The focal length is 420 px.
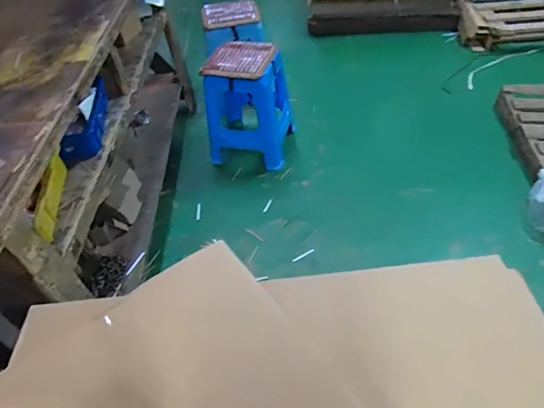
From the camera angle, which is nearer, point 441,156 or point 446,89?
point 441,156

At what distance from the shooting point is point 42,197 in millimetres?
935

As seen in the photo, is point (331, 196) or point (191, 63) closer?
point (331, 196)

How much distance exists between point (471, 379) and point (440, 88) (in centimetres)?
197.0

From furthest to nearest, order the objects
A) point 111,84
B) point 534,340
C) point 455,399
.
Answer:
point 111,84, point 534,340, point 455,399

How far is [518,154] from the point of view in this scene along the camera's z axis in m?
1.792

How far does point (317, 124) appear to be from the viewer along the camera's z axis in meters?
2.176

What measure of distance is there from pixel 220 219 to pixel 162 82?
0.804m

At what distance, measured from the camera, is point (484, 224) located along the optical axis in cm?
159.9

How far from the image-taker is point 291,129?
2066 mm

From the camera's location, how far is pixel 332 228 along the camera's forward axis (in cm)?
165.6

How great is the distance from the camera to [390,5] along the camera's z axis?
258.2 centimetres

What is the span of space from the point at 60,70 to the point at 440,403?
1.120 metres

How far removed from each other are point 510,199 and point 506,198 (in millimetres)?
13

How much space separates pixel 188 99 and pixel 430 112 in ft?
4.128

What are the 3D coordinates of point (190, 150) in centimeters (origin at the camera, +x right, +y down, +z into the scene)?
(-43.5, -28.7, 222.4)

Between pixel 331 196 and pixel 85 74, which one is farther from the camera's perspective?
pixel 331 196

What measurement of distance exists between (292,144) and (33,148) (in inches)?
53.28

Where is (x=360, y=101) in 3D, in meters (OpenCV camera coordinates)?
(0.490, -0.567, 2.311)

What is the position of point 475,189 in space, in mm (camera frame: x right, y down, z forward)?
(859, -63, 1770)

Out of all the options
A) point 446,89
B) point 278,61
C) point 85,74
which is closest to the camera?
point 85,74

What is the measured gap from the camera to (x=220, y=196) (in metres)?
1.809

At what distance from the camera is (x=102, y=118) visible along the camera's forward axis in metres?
1.241
